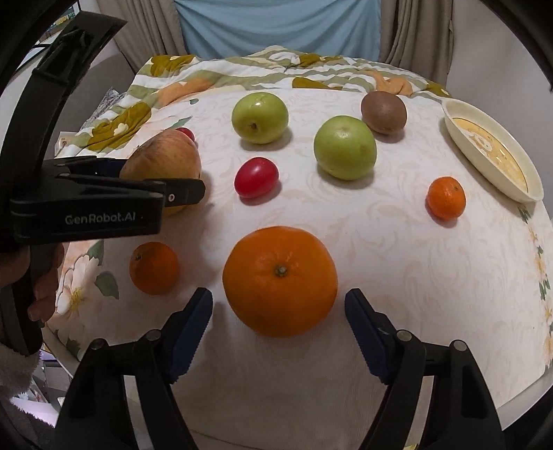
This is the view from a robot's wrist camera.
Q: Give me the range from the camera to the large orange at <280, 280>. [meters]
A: The camera is 0.088 m from the large orange at <280, 280>.
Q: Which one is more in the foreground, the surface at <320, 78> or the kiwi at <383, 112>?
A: The kiwi at <383, 112>, it seems.
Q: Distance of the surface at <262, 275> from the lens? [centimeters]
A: 9.0 cm, roughly.
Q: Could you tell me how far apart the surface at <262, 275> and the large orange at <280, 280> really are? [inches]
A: My estimate is 0.3 in.
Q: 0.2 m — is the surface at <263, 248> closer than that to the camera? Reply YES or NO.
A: YES
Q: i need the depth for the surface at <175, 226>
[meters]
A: Roughly 0.162 m from the viewpoint.
